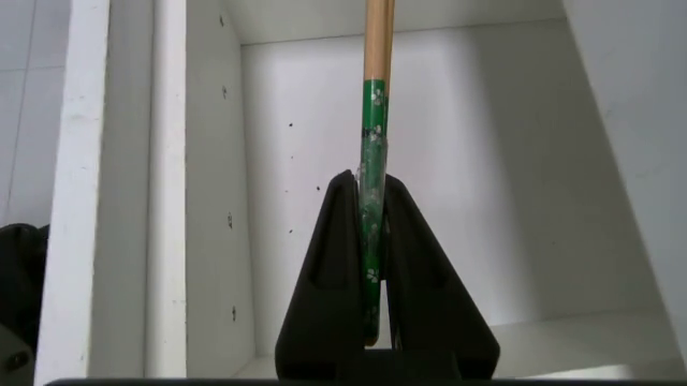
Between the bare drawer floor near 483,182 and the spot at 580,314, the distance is 122 millimeters.
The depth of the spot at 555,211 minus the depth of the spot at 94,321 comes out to 163 millimeters.
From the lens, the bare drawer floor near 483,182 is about 290 millimeters away.
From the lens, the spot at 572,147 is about 294 millimeters away.
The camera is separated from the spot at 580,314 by 261 millimeters.
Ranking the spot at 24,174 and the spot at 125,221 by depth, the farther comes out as the spot at 24,174.
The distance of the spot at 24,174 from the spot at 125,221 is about 821 millimeters.
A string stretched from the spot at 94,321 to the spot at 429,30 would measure 333 millimeters.
